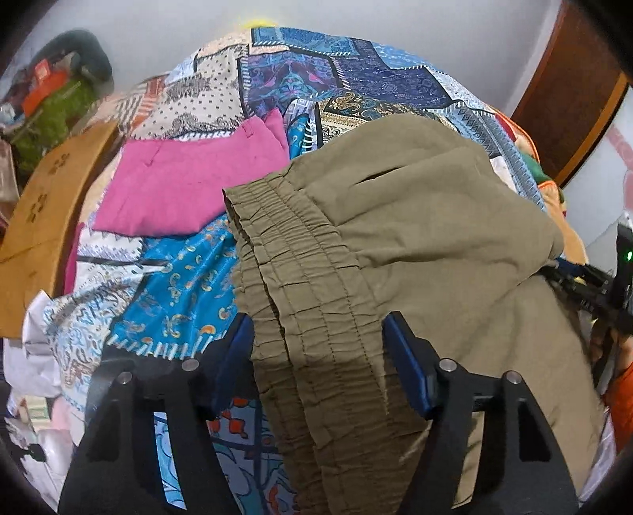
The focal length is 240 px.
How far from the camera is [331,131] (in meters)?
0.244

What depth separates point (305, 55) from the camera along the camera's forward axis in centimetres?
38.9

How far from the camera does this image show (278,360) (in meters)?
0.111

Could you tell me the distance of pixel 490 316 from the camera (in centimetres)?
12.0

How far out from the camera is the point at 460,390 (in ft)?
0.186

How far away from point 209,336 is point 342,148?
183mm

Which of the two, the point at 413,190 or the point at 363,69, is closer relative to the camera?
the point at 413,190

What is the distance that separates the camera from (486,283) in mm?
127

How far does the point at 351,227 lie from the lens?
0.146 metres

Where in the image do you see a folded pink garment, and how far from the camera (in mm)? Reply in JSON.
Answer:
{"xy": [190, 186], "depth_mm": 245}

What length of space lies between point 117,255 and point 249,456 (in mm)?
229

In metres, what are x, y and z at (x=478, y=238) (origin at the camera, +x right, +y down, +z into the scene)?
(0.105, -0.011, 0.135)

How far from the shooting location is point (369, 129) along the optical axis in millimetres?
214

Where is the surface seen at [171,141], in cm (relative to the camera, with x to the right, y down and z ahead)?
(-21.9, -17.0, 28.6)

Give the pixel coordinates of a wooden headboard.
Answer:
(44,214)

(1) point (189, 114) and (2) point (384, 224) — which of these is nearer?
(2) point (384, 224)

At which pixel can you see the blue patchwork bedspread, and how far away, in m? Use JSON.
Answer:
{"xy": [336, 71], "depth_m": 0.402}

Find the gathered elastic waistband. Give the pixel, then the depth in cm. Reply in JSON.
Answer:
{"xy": [301, 285], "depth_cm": 12.2}

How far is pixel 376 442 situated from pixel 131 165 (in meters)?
0.388

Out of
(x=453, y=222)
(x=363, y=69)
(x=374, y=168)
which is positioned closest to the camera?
(x=453, y=222)
